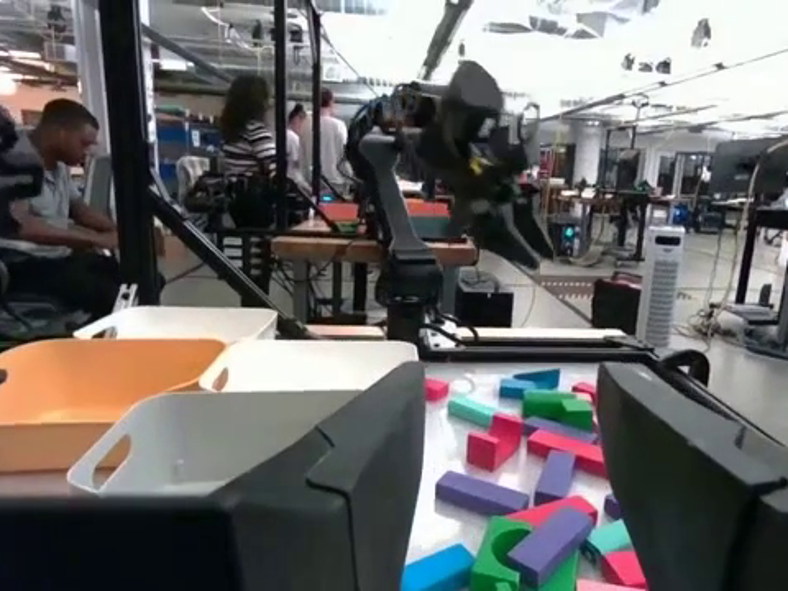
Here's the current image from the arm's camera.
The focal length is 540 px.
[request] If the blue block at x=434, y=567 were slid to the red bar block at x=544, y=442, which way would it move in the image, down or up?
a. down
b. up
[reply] b.
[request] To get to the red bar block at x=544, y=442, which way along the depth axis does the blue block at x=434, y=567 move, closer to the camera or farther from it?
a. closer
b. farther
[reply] b.
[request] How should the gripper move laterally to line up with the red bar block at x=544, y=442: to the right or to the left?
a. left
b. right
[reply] b.
